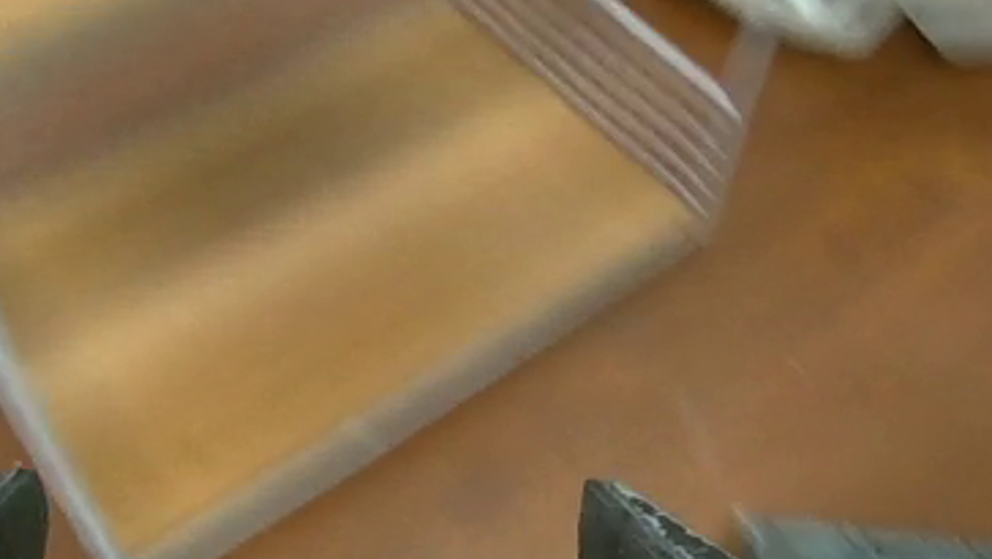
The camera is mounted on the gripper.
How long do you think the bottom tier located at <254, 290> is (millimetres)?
My estimate is 279 mm.
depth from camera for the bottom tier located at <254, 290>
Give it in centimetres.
I'd say 46.0 cm.
